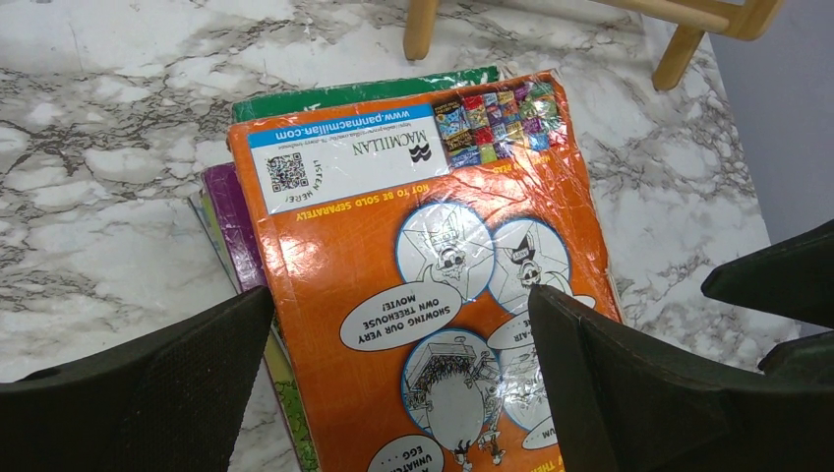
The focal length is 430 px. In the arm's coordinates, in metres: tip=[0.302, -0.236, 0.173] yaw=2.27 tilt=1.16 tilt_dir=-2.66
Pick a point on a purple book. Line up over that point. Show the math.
Purple book: at (221, 184)
Where the gripper would land: (400, 294)
Error right in the image ~ -0.060 m
Error up in the image ~ 0.048 m
Image right, in the arm's axes = (cos(yaw), sin(yaw)) = (cos(2.27), sin(2.27)) = (-0.644, 0.765)
Image up, in the arm's axes = (-sin(yaw), cos(yaw)) = (-0.765, -0.644)
Move = error right * image right + error up * image up = -0.060 * (-0.644, 0.765) + 0.048 * (-0.765, -0.644) = (0.002, -0.077) m
Target = tip + move = (0.302, -0.236) + (0.002, -0.077) = (0.304, -0.313) m
Distance to move = sqrt(0.002**2 + (-0.077)**2) = 0.077 m
Already lined up (within 0.02 m)? 0.077 >= 0.02, so no
